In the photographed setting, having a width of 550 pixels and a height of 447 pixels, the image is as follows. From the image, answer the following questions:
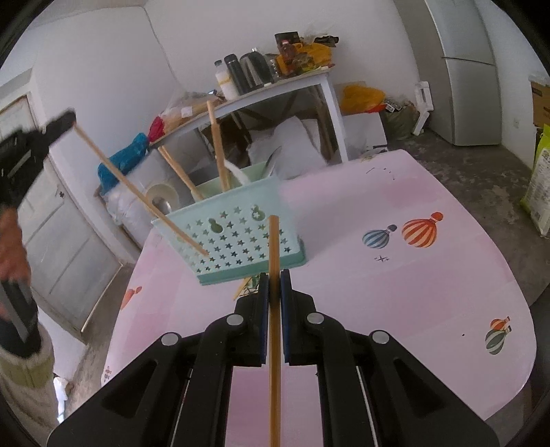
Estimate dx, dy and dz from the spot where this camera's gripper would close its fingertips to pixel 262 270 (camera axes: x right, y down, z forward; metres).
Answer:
(-0.016, 0.027, 0.181)

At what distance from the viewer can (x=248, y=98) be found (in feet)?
2.565

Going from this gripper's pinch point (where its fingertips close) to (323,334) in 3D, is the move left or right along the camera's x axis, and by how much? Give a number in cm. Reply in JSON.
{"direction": "right", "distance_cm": 1.7}

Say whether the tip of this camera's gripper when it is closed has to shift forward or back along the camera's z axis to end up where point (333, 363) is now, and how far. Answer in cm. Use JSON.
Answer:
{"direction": "back", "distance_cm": 7.6}

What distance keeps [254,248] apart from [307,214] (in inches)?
5.80

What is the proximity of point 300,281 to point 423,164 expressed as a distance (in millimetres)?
1417

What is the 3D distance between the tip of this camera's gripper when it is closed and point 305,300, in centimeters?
3.8

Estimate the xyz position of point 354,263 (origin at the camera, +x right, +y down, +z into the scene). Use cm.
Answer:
(11.3, 4.9, 27.1)

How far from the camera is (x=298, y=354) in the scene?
0.211ft

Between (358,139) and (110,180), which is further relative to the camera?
(358,139)

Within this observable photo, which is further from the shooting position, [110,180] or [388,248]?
[110,180]

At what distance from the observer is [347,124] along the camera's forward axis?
56.87 inches

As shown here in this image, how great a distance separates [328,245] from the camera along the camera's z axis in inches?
12.32

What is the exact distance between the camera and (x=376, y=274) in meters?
0.243

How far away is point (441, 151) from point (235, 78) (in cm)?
153.3

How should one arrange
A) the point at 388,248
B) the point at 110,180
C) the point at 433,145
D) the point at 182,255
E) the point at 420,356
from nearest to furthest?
the point at 420,356
the point at 388,248
the point at 182,255
the point at 110,180
the point at 433,145

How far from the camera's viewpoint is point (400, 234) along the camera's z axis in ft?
0.896

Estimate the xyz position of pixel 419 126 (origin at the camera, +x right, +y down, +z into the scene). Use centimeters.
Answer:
(133.5, -91.7, 141.2)

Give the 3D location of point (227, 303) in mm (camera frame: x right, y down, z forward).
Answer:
(-66, 113, 293)

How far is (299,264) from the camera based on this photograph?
0.302 metres

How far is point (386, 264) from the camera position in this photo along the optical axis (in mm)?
248

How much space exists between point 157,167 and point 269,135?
79.7cm

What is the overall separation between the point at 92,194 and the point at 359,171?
1669 millimetres

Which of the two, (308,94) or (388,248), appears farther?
(308,94)

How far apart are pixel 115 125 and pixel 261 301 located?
2.015m

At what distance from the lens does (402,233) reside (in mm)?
274

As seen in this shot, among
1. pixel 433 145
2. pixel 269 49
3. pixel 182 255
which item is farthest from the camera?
pixel 269 49
